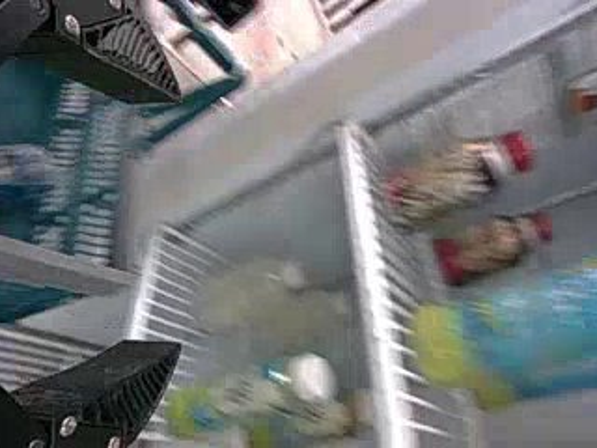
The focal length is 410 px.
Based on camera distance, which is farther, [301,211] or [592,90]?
[301,211]

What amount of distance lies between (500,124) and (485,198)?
13.2cm

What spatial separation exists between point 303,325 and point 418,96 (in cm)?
32.3

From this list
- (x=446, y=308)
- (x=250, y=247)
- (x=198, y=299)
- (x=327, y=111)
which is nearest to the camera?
(x=446, y=308)

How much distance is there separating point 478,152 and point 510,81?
0.10m

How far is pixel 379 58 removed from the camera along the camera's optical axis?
360 millimetres

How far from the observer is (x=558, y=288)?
10.09 inches

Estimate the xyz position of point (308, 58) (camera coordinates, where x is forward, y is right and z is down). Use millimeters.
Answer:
(373, 10, -153)

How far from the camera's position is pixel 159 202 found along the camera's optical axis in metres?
0.51

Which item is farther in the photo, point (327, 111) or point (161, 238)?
point (161, 238)

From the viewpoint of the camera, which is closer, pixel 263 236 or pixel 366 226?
pixel 366 226

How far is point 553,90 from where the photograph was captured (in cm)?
38.5

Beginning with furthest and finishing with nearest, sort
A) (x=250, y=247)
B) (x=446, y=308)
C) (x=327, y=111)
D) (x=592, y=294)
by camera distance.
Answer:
(x=250, y=247) > (x=327, y=111) > (x=446, y=308) > (x=592, y=294)

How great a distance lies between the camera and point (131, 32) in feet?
0.48

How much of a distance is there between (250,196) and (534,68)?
330 mm

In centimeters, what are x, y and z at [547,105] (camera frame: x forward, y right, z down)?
(40.1, 25.9, -12.4)

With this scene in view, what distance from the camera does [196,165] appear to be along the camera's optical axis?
0.46m

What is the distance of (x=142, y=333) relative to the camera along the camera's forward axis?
0.45m

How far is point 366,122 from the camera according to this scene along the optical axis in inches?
16.20

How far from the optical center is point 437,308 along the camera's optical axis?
1.000ft

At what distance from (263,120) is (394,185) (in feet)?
0.49

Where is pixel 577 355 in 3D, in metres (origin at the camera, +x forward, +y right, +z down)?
(0.246, 0.179, 0.085)
